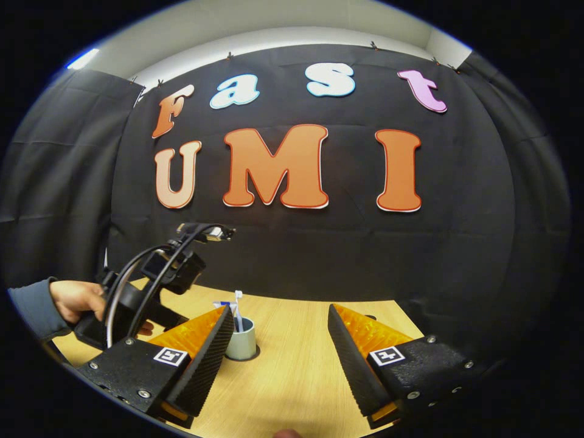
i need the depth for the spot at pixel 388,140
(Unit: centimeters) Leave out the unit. 50
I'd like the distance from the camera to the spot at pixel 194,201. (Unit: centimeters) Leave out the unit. 69
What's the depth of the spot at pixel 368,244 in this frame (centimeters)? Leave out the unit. 57
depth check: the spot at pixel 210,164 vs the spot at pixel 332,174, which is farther spot at pixel 210,164
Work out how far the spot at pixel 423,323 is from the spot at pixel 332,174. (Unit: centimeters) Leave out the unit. 76
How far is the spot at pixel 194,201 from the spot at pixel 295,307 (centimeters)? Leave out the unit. 59
